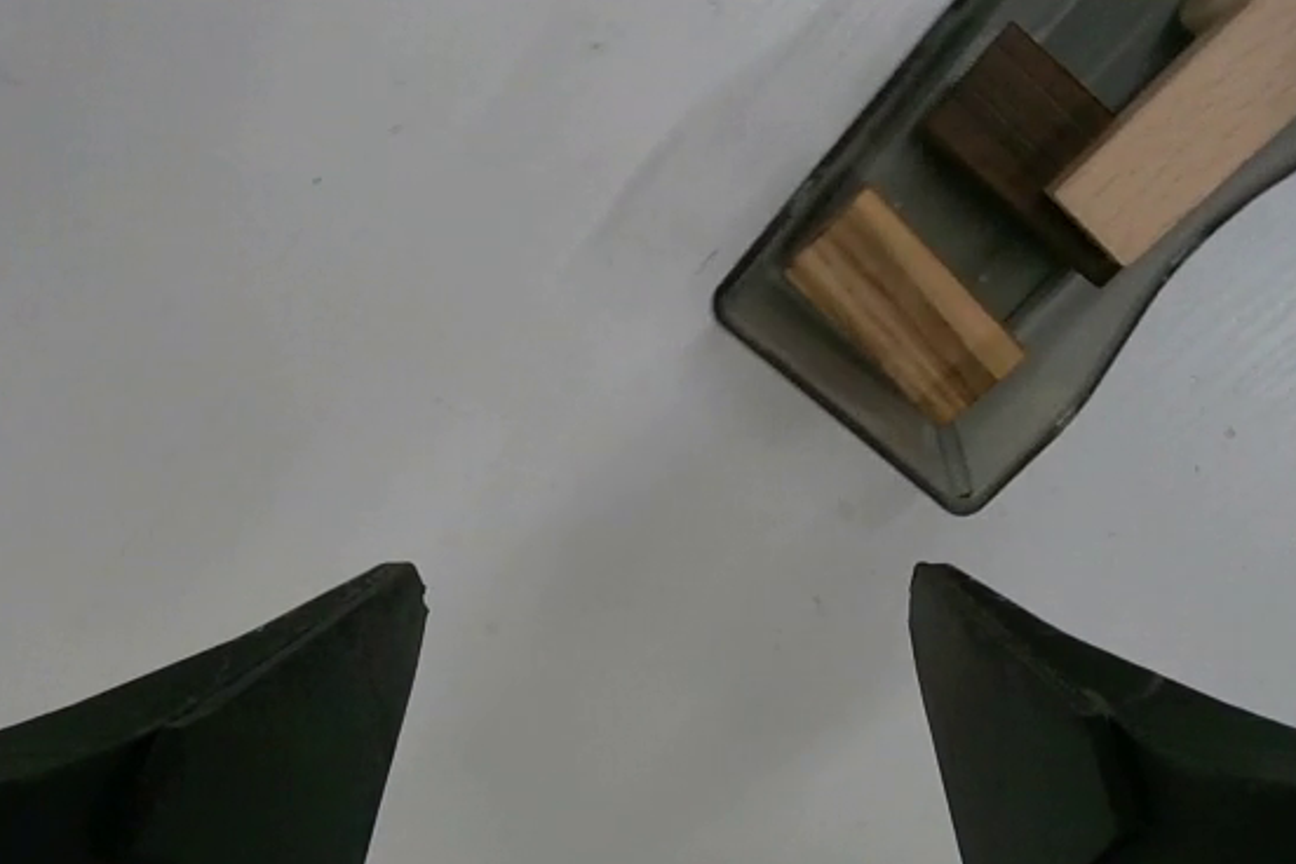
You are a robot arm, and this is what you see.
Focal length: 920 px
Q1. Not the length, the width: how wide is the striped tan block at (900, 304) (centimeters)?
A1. I'd put it at 3.2 cm.

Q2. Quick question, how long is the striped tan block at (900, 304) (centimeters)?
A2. 6.0 cm.

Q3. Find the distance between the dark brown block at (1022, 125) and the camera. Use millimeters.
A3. Roughly 223 mm from the viewpoint.

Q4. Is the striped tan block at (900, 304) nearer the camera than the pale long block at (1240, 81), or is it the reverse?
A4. Should be the pale long block.

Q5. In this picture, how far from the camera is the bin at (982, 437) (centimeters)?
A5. Maybe 27.8 cm.

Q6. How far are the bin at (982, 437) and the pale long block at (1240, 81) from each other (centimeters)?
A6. Roughly 11.4 cm in a straight line.

